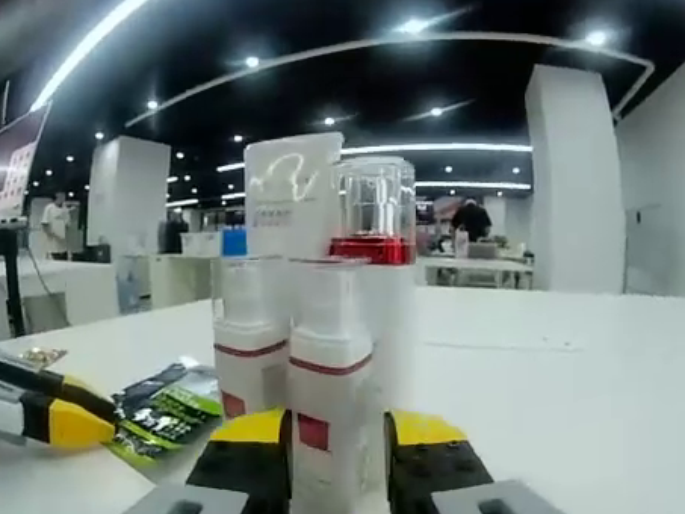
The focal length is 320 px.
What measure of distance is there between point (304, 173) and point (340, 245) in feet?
0.15

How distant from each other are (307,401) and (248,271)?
0.195 ft

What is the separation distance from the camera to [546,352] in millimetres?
347

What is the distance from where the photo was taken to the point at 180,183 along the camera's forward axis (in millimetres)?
4787

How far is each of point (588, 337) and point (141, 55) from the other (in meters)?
3.77

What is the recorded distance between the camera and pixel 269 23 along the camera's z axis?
2202 mm

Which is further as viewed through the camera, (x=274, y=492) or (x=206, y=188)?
(x=206, y=188)

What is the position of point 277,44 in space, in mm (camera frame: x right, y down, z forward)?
(-609, -2051, 2535)

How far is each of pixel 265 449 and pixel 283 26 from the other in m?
3.08

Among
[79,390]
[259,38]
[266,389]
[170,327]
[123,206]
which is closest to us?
[266,389]

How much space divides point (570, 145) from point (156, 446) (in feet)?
9.69

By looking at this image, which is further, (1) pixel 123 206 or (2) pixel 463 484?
(1) pixel 123 206

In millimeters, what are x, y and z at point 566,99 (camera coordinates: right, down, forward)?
(1935, -1400, 2017)

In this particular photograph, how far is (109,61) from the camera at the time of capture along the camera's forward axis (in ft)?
7.17

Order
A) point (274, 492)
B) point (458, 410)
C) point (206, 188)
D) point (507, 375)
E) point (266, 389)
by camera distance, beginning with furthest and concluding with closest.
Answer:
1. point (206, 188)
2. point (507, 375)
3. point (458, 410)
4. point (266, 389)
5. point (274, 492)

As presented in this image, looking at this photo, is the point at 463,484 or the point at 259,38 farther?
the point at 259,38

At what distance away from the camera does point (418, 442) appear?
8.5cm

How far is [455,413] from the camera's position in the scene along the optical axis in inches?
8.91

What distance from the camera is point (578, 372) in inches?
10.95

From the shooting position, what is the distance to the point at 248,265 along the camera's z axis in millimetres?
133

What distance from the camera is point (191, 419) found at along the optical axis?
0.19 m

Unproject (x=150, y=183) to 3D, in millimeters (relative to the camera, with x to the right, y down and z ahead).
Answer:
(-2927, -1161, 4180)

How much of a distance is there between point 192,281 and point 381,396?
331.2 cm
